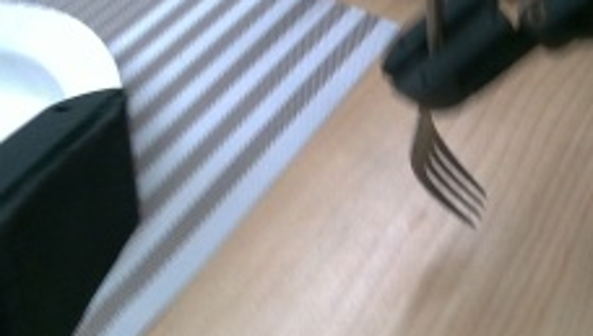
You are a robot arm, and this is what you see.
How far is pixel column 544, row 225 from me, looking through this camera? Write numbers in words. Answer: Two hundred fifty-six millimetres
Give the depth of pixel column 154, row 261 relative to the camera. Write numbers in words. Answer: Two hundred sixty-eight millimetres
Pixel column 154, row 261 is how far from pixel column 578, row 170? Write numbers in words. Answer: Two hundred eight millimetres
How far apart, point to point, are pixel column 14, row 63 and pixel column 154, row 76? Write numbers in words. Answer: Seventy-five millimetres
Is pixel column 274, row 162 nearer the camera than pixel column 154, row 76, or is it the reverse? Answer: Pixel column 274, row 162
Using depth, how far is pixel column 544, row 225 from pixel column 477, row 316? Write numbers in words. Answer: Fifty-seven millimetres
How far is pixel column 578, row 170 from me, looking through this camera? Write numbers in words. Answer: Two hundred seventy millimetres
